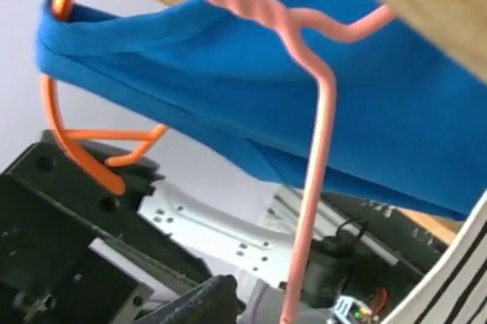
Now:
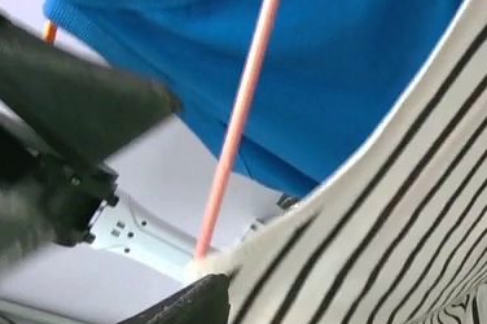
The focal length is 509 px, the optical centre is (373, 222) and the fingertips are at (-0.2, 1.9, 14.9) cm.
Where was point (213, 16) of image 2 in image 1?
[218, 44]
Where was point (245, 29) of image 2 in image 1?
[255, 53]
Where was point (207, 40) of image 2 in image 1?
[217, 71]
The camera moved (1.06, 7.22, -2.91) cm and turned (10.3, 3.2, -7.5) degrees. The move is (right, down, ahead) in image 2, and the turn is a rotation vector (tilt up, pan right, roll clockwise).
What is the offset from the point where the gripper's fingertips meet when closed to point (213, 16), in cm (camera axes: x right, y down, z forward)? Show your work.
Same point in image 1: (218, 44)
Lens distortion: small
Corrected for the turn = (218, 44) rotated by (-10.3, -3.2, 7.5) degrees = (213, 120)
Parallax in y = 120 - 16 = 104 px
Pixels from centre = 120 - 222 = -102 px
Depth = (focal length * move down - pixels from centre * move ahead) / parallax = (509 * 7.22 - (-102) * (-2.91)) / 104 = (3674.98 - 296.82) / 104 = 3378.16 / 104 = 32.5 cm
Right of the camera = (x - centre x) * depth / focal length = (213 - 373) * 32.5 / 509 = -10.2 cm
Down from the camera = (y - centre y) * depth / focal length = (16 - 222) * 32.5 / 509 = -13.2 cm
Offset = (right, down, depth) - fingertips = (-10.2, -13.2, 32.5) - (-0.2, 1.9, 14.9) = (-10.0, -15.1, 17.6) cm
Between the fingers? no
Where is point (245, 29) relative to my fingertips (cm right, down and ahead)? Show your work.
Same point in image 1: (255, 53)
Lens distortion: small
Corrected for the turn = (255, 53) rotated by (-10.3, -3.2, 7.5) degrees = (247, 133)
Parallax in y = 133 - 29 = 104 px
Pixels from centre = 133 - 222 = -89 px
Depth = (focal length * move down - pixels from centre * move ahead) / parallax = (509 * 7.22 - (-89) * (-2.91)) / 104 = (3674.98 - 258.99) / 104 = 3415.99 / 104 = 32.8 cm
Right of the camera = (x - centre x) * depth / focal length = (245 - 373) * 32.8 / 509 = -8.2 cm
Down from the camera = (y - centre y) * depth / focal length = (29 - 222) * 32.8 / 509 = -12.4 cm
Offset = (right, down, depth) - fingertips = (-8.2, -12.4, 32.8) - (-0.2, 1.9, 14.9) = (-8.0, -14.3, 17.9) cm
Between the fingers? no
